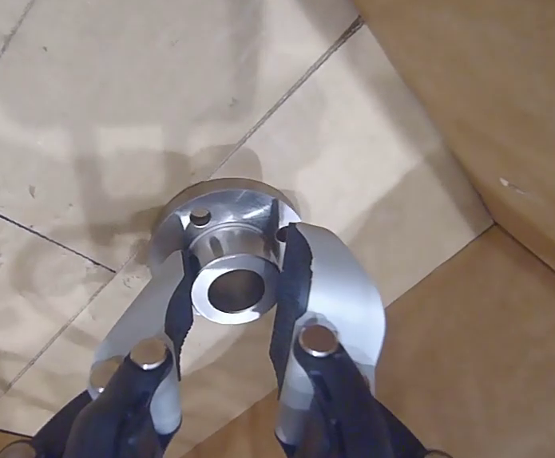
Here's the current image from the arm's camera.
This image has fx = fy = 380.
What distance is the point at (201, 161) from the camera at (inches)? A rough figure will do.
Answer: Around 5 inches.
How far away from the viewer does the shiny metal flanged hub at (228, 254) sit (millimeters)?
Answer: Around 114 millimeters.
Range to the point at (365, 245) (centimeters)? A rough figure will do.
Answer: Around 16 centimeters.
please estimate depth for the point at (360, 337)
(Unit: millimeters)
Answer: Around 97 millimeters.
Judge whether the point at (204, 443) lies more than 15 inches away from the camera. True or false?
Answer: False.
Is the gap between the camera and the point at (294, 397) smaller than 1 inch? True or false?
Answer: False.
